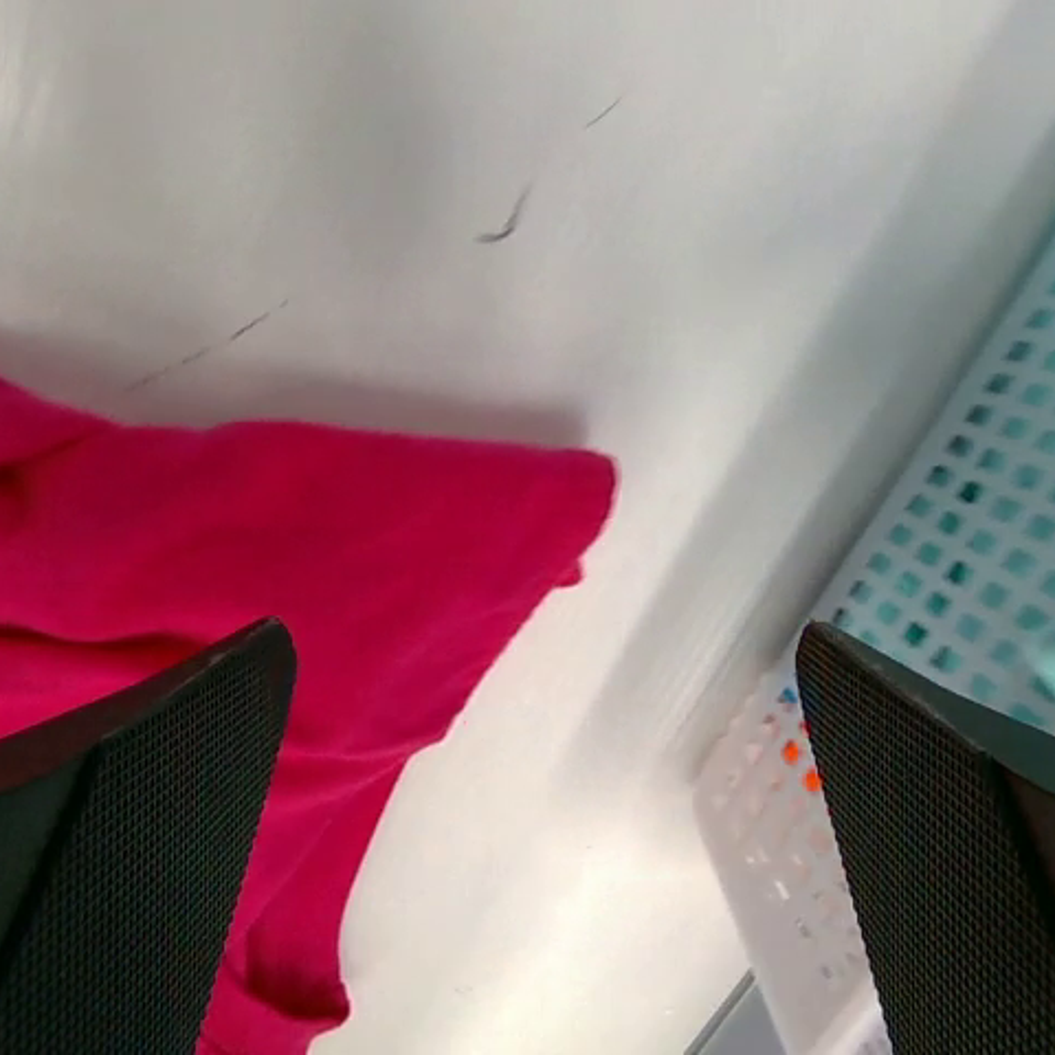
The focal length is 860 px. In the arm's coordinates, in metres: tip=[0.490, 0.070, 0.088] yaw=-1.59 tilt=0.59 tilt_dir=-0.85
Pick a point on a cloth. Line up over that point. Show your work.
Cloth: at (47, 550)
Going straight down, the gripper lands at: (428, 497)
Gap right in the image ≈ -0.076 m
Gap up in the image ≈ 0.006 m (measured parallel to the ground, though from here the point appears below the landing spot)
Image right, in the arm's axes = (cos(yaw), sin(yaw)) = (cos(-1.59), sin(-1.59)) = (-0.019, -1.000)
Image up, in the arm's axes = (-sin(yaw), cos(yaw)) = (1.000, -0.019)
Move = gap right · image right + gap up · image up = -0.076 · (-0.019, -1.000) + 0.006 · (1.000, -0.019) = (0.007, 0.076) m
Goal = tip + move = (0.490, 0.070) + (0.007, 0.076) = (0.497, 0.146) m
Length of the move = √(0.007² + 0.076²) = 0.076 m
Lined up already (within 0.02 m)? 0.076 ≥ 0.02, so no
